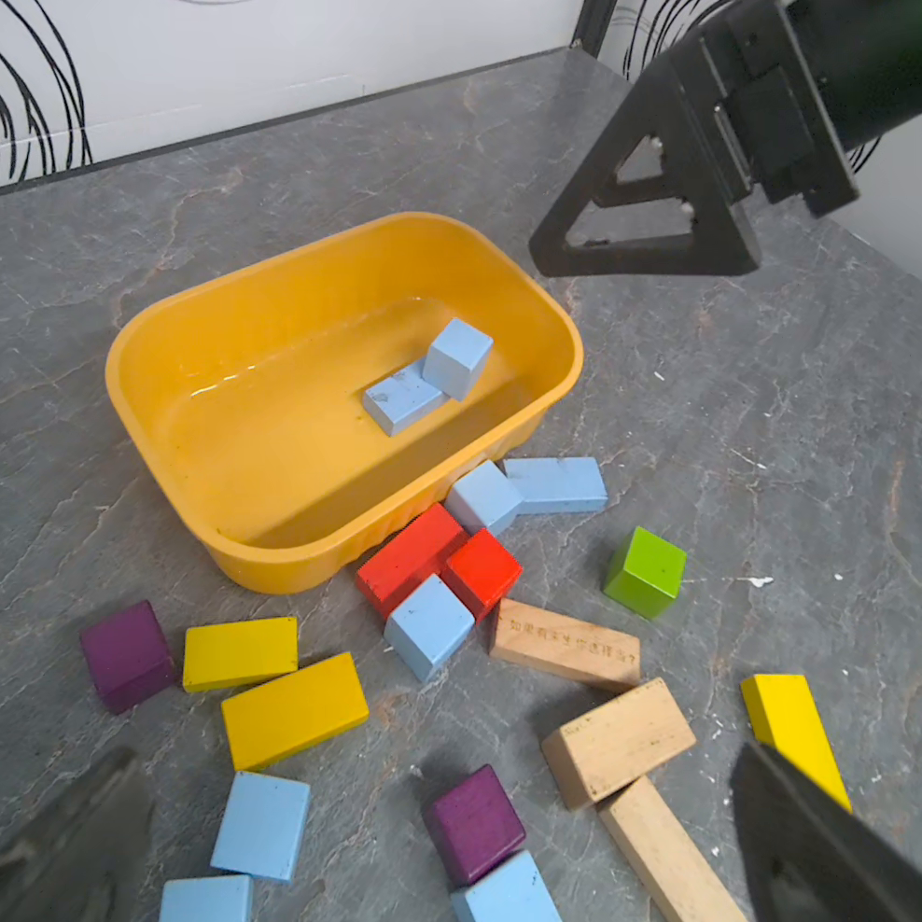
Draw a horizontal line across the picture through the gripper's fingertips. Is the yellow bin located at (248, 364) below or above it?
Above.
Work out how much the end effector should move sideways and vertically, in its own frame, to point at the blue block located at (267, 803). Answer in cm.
Left by 6.6cm / down by 15.1cm.
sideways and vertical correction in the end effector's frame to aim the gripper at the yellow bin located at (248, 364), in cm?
Left by 11.9cm / down by 6.9cm.
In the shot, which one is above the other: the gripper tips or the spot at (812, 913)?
The gripper tips.
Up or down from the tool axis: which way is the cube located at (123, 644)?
Down.
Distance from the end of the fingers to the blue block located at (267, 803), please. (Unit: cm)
Approx. 18.7cm.
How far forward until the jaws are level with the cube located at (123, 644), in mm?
Approx. 132mm.
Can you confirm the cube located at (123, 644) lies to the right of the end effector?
Nope.
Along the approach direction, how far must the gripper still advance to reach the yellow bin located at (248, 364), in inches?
Approx. 11.7in.
